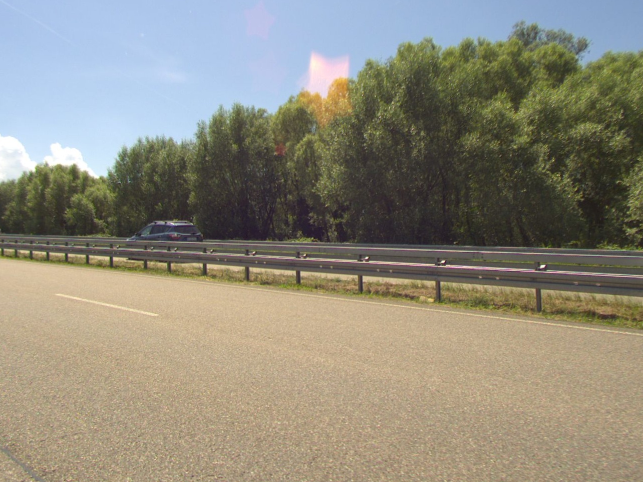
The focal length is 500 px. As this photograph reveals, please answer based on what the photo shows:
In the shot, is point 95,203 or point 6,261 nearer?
point 6,261

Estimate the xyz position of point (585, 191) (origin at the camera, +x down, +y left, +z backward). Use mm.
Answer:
(-2832, -15410, -30165)

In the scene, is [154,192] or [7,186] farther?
[7,186]

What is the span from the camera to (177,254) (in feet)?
52.8

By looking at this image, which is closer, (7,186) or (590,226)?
(590,226)

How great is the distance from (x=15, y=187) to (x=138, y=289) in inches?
3009

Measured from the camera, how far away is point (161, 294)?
1114 centimetres

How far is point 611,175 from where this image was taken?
27267 millimetres

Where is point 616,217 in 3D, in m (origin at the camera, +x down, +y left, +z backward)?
(-1.13, -14.39, -25.38)

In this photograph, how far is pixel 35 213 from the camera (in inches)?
2278

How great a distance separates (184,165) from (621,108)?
1459 inches

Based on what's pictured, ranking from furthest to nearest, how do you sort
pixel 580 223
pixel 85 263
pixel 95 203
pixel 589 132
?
pixel 95 203, pixel 589 132, pixel 580 223, pixel 85 263

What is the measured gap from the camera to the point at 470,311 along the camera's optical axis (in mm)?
9143

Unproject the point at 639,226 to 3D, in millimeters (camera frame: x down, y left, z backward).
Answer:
(-676, -15212, -24970)

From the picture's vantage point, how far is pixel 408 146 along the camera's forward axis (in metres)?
29.6

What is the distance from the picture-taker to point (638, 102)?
89.2ft

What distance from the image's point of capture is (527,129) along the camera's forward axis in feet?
90.1

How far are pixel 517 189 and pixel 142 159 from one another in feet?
124

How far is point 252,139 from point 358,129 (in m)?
13.8

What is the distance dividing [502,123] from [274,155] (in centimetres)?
2036

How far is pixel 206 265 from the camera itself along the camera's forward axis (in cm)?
1572

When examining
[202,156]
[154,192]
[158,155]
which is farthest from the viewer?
[158,155]

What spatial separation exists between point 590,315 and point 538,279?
972 mm
